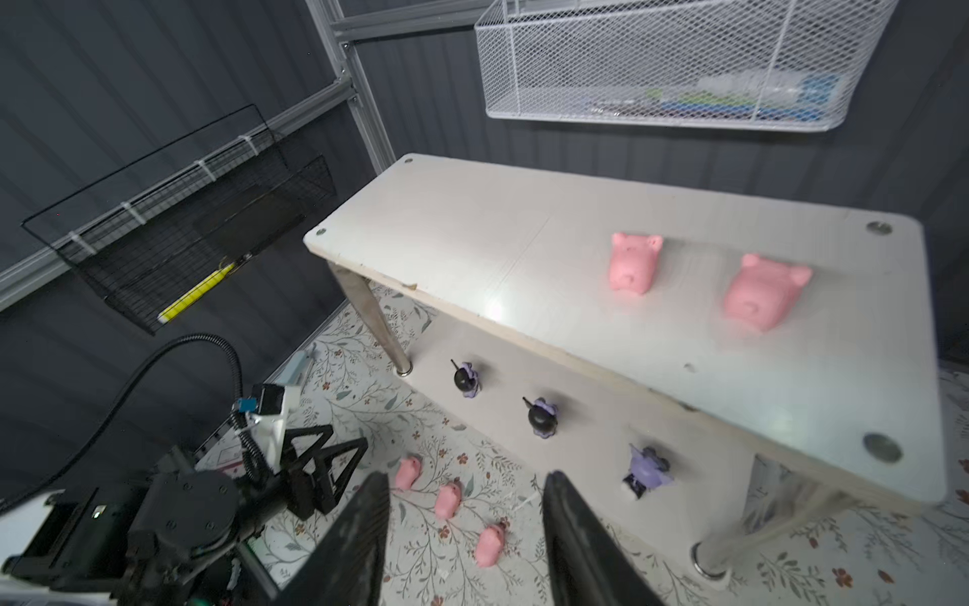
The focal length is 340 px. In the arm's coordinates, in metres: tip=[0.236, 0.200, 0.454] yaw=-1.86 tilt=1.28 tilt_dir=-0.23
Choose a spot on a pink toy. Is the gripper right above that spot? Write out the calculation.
Pink toy: pixel (768, 283)
Where the gripper would land: (508, 562)
Error right in the picture ≈ 0.164 m
Error up in the picture ≈ 0.108 m
Picture right, in the arm's axes = (cos(yaw), sin(yaw)) = (cos(-1.86), sin(-1.86)) = (-0.285, -0.958)
Picture up, in the arm's axes = (-sin(yaw), cos(yaw)) = (0.958, -0.285)
Move = error right × picture right + error up × picture up = 0.164 × (-0.285, -0.958) + 0.108 × (0.958, -0.285) = (0.057, -0.188) m
New position = tip + move = (0.236, 0.200) + (0.057, -0.188) = (0.293, 0.012) m
Distance to move = √(0.057² + (-0.188)²) = 0.196 m
Lined up (within 0.02 m)? 0.196 ≥ 0.02, so no
